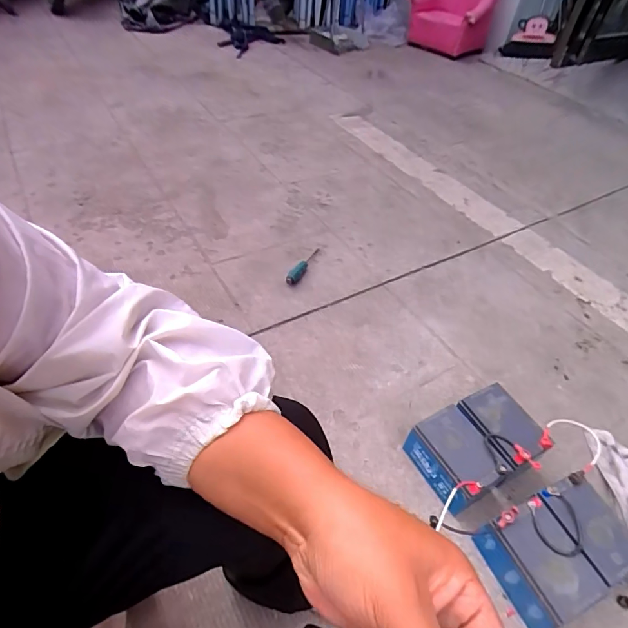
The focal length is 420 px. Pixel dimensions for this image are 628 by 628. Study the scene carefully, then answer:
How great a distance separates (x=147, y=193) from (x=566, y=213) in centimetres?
143.7

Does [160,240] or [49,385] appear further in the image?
[160,240]

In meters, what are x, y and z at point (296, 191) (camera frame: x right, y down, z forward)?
(-0.060, -0.419, 1.435)

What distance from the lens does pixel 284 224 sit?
1.302 metres

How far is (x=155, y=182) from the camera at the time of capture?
133.4cm

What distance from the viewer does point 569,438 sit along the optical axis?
2.840ft

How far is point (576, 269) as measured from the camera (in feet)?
4.128

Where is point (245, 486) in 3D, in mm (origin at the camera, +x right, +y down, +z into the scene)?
(-41, 104, 254)

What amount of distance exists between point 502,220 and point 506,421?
2.824 ft

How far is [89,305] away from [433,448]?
0.632 metres

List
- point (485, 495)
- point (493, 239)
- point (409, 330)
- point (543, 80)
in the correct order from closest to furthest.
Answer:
point (485, 495), point (409, 330), point (493, 239), point (543, 80)

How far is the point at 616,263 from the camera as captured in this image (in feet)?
4.316

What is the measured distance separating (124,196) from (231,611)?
118.8cm

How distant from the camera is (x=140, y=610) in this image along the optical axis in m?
0.630

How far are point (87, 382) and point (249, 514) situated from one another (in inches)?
5.45

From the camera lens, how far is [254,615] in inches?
24.82

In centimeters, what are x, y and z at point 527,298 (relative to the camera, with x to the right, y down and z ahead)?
(58.0, -4.3, 114.3)

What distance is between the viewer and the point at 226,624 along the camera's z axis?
62.1 cm

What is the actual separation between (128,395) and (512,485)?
0.757m

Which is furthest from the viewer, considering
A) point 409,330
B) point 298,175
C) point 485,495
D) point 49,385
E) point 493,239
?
point 298,175

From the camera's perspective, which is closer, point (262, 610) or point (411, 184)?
point (262, 610)

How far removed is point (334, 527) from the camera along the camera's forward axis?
0.702 feet

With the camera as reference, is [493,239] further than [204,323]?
Yes
